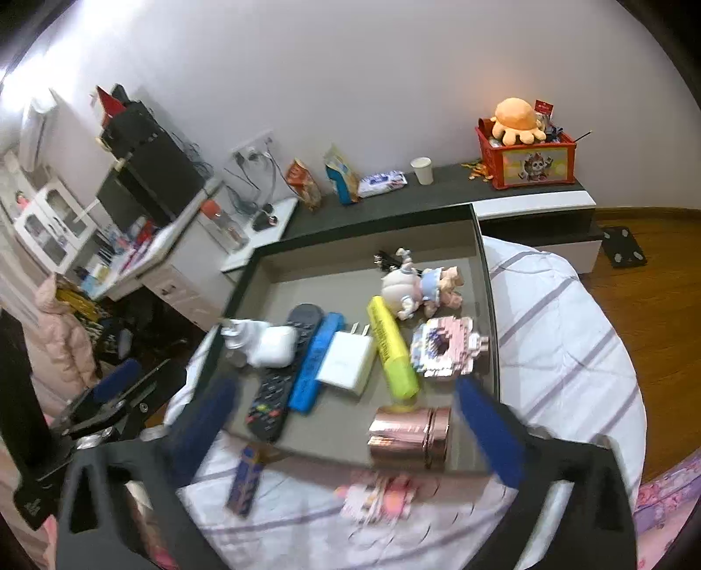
What's the actual width across the white charger at <346, 365>? Reply in plain English. -> Close to 41 millimetres.
Tell me the distance from the viewpoint to the yellow highlighter at <400, 375>. Reply in plain English. -> Close to 204 millimetres.
For my depth test, please say which of the tray at <327, 270> and the white charger at <346, 365> is the farther object. Reply in plain English. -> That's the tray.
How far is the white charger at <346, 365> to the yellow highlighter at <400, 375>? Reply in plain English. -> Best guess: 48 millimetres.
